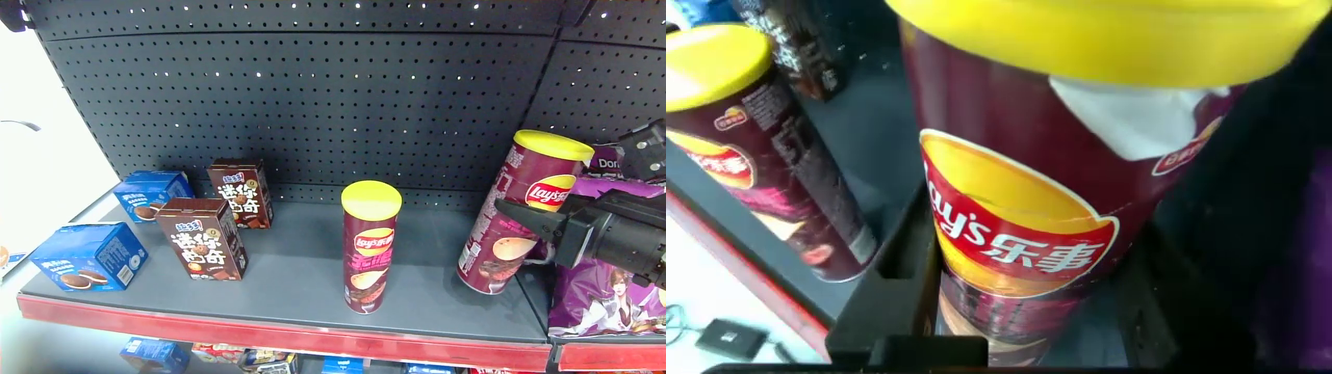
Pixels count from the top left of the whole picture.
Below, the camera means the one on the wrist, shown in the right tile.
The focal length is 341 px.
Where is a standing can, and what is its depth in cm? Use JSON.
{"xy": [759, 156], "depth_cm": 18.8}
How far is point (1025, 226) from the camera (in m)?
0.068
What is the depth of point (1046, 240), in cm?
7.0
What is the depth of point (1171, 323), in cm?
7.1
